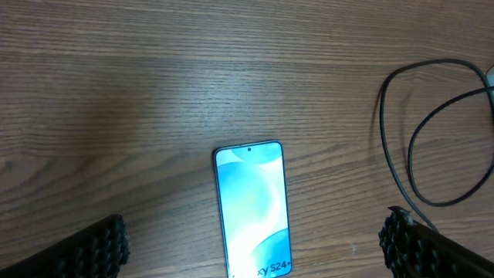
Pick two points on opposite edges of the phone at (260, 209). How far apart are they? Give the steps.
Physical size ≈ 7.5 cm
Endpoints: (220, 213), (287, 207)
Apparent size = sqrt((287 - 220)^2 + (213 - 207)^2) = 67 px
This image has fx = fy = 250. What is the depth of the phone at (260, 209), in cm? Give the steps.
Distance from the camera = focal length * physical size / apparent size = 250 * 7.5 / 67 = 28.0 cm
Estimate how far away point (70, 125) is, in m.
0.221
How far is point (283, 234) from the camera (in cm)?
28.3
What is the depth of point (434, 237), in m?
0.071
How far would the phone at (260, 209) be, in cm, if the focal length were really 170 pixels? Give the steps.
Distance from the camera = focal length * physical size / apparent size = 170 * 7.5 / 67 = 19.0 cm
